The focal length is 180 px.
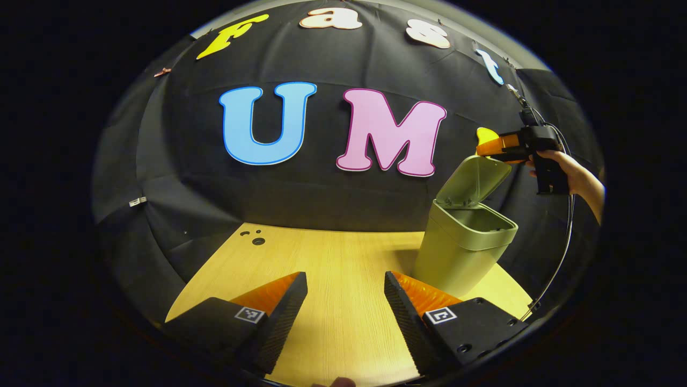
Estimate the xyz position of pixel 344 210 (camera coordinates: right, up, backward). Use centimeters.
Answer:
(0.2, -4.8, -62.3)

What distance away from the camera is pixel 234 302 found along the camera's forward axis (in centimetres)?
7.7

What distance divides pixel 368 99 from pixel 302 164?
30.6 cm

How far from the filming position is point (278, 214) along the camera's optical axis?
2.067ft

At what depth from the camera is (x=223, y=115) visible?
1.317 feet

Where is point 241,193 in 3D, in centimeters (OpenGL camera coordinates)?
(-39.1, 2.4, -57.3)

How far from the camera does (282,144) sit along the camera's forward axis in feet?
1.564

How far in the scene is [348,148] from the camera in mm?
499

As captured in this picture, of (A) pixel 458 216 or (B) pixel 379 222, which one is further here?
(B) pixel 379 222

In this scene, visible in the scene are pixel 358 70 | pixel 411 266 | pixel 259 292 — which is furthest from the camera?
pixel 411 266

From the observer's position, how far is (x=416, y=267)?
45.2cm

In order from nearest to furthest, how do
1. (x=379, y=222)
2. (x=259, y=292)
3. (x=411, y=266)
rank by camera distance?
(x=259, y=292) < (x=411, y=266) < (x=379, y=222)

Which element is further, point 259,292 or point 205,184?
point 205,184

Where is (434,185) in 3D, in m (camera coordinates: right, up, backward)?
(0.319, 0.054, -0.547)

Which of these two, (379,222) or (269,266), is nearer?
(269,266)

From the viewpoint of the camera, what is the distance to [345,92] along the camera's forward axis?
41.3cm

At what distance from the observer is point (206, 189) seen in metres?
0.537

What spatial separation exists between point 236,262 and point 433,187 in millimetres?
739

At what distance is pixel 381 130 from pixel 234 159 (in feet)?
1.626

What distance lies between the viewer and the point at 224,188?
21.68 inches

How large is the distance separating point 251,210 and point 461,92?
0.945 m

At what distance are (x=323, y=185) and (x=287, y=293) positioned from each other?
0.481 m

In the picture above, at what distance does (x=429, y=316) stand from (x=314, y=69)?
622 millimetres
